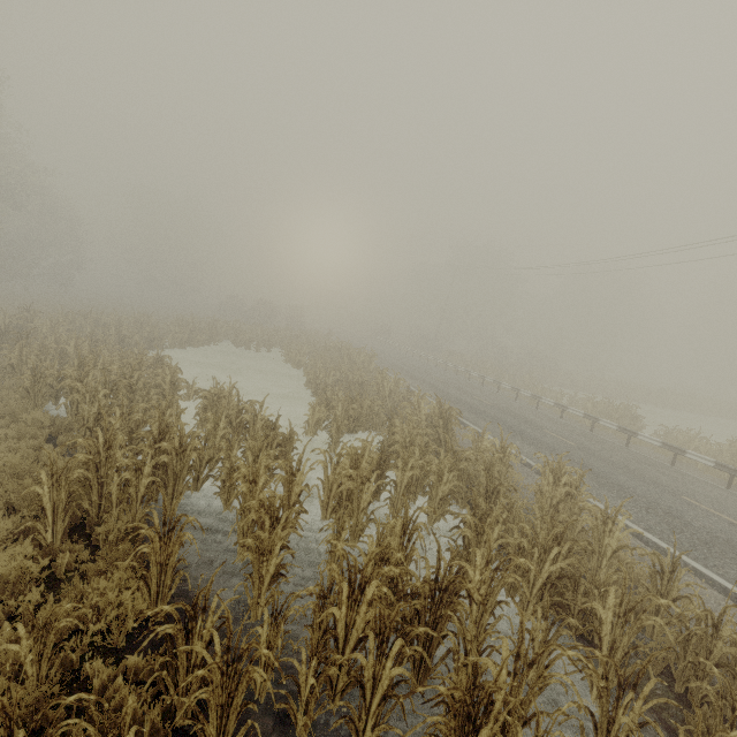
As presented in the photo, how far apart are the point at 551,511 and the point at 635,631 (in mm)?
3489

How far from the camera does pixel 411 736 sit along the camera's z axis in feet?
13.4

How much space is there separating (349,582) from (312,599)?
2166 millimetres

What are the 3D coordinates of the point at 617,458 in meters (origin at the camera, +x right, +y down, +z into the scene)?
(9.66, 3.50, 14.28)

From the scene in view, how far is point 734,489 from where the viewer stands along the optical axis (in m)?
13.8

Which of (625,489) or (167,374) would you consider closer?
(625,489)

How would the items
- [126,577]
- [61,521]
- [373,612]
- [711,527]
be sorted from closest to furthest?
[373,612] → [126,577] → [61,521] → [711,527]

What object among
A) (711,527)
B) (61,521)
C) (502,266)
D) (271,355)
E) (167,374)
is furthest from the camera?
(502,266)

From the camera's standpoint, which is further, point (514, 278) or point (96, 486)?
point (514, 278)

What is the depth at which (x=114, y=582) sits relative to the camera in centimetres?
460

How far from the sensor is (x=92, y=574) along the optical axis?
17.2 feet

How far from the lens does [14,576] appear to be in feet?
15.4

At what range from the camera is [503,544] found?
25.1 ft

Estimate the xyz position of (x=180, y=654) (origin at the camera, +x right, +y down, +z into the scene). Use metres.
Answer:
(-1.84, 2.80, 3.60)

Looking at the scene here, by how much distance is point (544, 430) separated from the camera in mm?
16844

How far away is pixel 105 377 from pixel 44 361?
18.0 feet

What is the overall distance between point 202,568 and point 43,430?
20.2 ft

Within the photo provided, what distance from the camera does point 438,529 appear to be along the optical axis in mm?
8484

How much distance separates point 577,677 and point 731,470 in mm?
13074

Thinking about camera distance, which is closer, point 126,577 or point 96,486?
point 126,577
